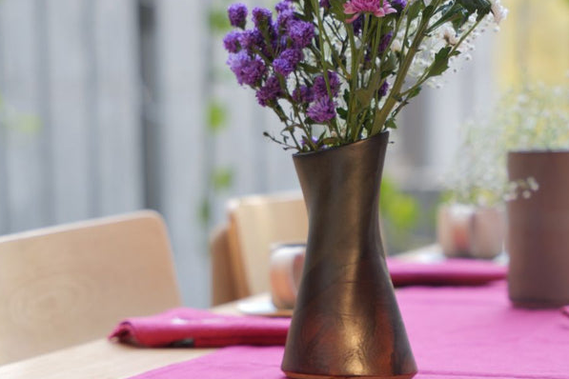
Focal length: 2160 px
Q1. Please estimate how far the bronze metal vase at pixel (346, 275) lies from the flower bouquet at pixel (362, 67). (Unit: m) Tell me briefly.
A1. They're about 0.15 m apart.

